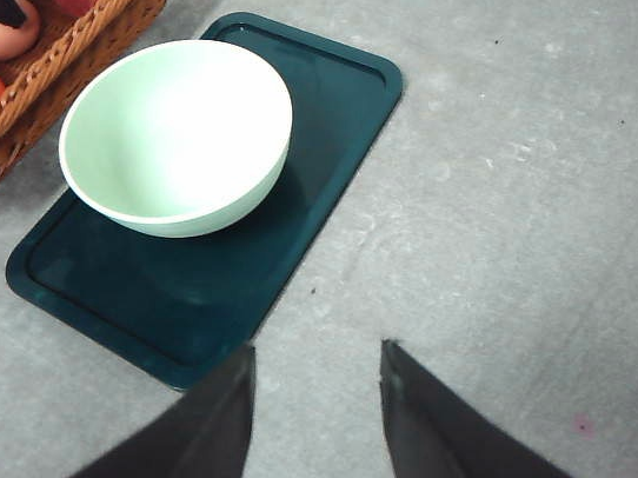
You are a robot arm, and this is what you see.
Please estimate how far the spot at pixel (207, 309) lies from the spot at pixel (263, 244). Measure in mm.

52 mm

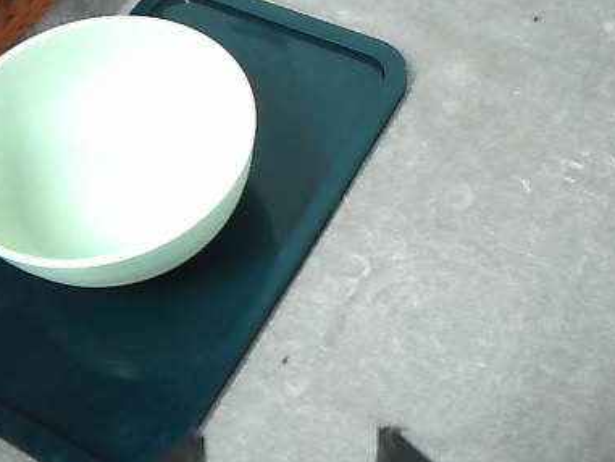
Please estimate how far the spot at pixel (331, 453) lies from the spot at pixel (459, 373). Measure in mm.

64 mm

